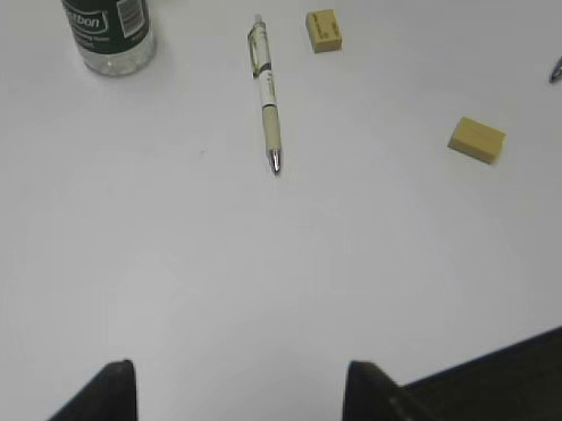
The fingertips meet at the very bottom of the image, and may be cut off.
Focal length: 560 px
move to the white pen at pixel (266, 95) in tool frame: right by 0.02 m; up by 0.03 m; forward by 0.32 m
